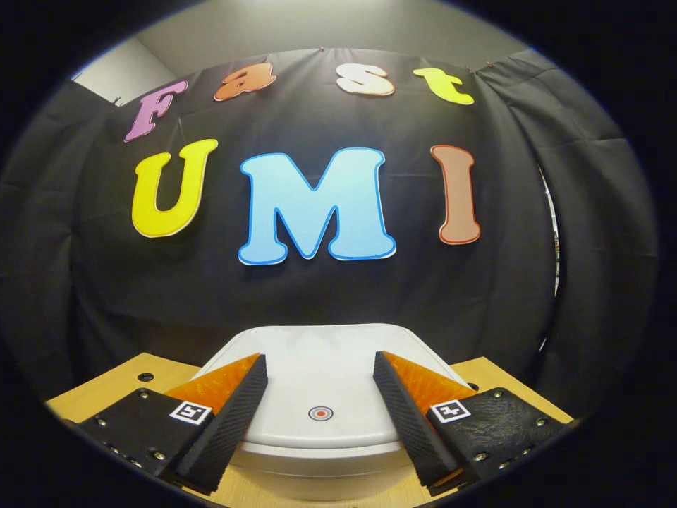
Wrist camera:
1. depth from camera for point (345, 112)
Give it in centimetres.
~48.2 centimetres.
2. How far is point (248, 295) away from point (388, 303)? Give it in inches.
~12.9 inches.
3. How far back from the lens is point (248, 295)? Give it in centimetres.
~47.9 centimetres.
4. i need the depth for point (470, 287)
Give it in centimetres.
~53.1 centimetres.
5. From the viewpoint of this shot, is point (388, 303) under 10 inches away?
Nope.
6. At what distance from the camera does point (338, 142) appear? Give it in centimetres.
~47.7 centimetres.
